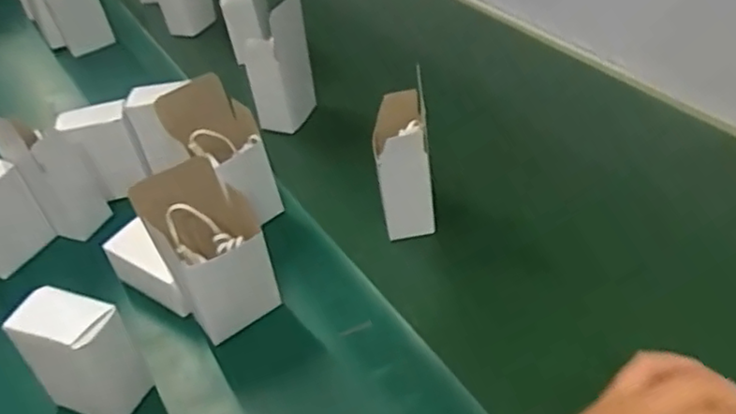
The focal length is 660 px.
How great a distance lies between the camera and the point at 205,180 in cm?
47.2

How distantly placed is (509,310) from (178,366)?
35.0 centimetres

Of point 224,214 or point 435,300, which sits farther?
point 435,300

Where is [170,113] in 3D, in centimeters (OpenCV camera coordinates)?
(-16.4, -7.7, 54.8)

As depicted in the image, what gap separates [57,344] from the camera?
426mm

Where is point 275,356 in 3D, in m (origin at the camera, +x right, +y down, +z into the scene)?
(-0.073, 0.118, 0.516)

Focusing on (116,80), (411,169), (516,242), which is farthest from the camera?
(116,80)

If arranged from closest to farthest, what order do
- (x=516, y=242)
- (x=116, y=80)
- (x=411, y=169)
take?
(x=411, y=169) → (x=516, y=242) → (x=116, y=80)

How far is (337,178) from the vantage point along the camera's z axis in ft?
2.368

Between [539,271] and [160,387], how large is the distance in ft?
1.273

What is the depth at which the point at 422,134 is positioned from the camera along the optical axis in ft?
1.827

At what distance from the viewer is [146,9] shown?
113.3 cm

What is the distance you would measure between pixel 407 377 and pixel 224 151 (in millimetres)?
262

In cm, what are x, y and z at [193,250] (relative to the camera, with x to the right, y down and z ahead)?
(-13.1, 3.3, 49.5)

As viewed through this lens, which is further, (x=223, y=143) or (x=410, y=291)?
(x=410, y=291)

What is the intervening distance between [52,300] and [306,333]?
0.187 meters

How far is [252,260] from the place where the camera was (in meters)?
0.500

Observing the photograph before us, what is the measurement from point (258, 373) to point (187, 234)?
12.1 cm

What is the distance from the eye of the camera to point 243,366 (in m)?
0.513

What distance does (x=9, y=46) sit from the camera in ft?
3.646

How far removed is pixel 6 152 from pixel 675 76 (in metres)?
0.872

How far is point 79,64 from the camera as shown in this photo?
39.92 inches

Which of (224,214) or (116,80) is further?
(116,80)
